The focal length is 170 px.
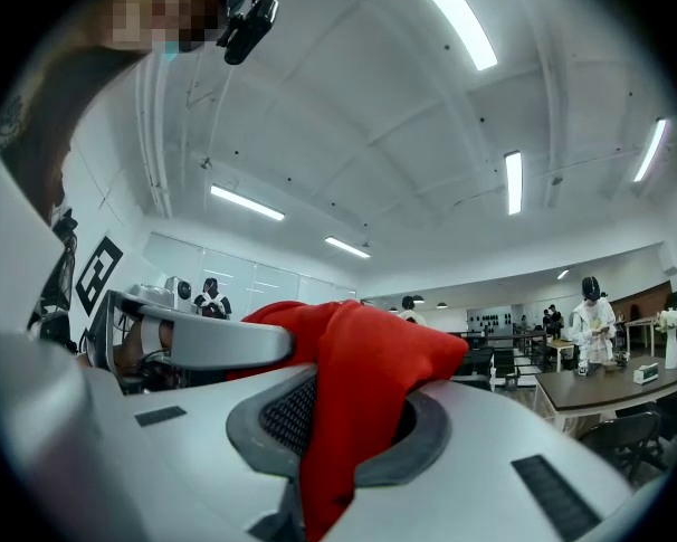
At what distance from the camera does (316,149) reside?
2428 mm

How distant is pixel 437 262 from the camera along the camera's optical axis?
3.94 meters

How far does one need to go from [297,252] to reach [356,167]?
8.319 feet

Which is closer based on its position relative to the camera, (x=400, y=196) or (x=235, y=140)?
(x=235, y=140)

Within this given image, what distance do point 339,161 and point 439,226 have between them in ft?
9.81

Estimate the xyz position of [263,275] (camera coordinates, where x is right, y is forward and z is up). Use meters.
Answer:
(-1.712, 3.637, -0.096)

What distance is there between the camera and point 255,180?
2.92 meters

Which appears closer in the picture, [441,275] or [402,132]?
[402,132]

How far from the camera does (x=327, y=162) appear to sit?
105.03 inches

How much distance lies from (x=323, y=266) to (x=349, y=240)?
104.8cm

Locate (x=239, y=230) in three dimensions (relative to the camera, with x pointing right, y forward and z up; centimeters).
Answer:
(-221.3, 342.4, 91.1)

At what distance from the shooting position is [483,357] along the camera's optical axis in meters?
1.69

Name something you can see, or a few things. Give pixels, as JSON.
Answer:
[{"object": "red fabric", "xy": [354, 393]}]

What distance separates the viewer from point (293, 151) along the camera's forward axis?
246.3 centimetres

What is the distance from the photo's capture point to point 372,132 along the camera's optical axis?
208.2cm

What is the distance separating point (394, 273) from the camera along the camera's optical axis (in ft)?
15.95

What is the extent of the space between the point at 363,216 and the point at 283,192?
6.294 feet

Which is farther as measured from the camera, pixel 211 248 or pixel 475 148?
pixel 211 248
